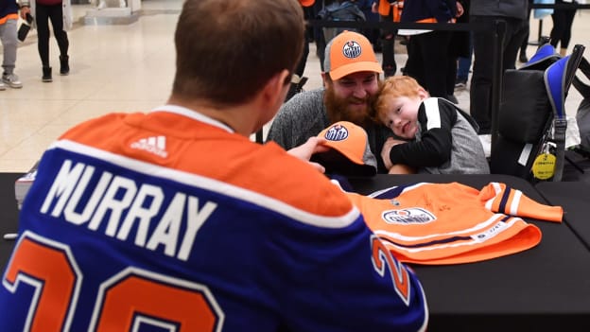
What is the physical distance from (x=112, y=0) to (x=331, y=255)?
11431 mm

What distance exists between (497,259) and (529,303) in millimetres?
191

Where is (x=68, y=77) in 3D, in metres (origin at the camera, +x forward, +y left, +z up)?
(7.10, 2.20, 0.86)

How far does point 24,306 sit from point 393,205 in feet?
3.40

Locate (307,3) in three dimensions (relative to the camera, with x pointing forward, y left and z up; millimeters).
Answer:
(6398, -112, 1425)

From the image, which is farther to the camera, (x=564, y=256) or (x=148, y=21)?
(x=148, y=21)

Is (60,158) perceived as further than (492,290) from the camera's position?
No

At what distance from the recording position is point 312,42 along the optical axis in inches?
348

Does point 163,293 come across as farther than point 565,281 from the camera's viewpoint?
No

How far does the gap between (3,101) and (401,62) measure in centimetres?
399

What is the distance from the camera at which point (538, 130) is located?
2637 mm

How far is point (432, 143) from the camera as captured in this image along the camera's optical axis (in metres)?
2.38

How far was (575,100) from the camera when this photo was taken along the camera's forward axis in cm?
597

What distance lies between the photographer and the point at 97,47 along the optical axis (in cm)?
897

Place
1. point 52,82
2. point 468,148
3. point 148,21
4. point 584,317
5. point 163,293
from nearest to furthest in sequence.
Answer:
point 163,293 → point 584,317 → point 468,148 → point 52,82 → point 148,21

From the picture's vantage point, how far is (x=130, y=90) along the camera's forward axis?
6.53 meters

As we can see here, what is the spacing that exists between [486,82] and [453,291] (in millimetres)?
3564

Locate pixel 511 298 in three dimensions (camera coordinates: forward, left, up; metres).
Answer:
(1.44, -0.43, -0.26)

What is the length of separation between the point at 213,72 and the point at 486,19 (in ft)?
13.2

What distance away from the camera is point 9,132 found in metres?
5.06

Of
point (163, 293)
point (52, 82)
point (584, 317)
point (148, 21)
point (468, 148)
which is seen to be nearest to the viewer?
point (163, 293)

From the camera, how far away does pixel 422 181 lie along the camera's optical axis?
2.13m

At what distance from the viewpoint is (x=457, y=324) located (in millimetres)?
1392
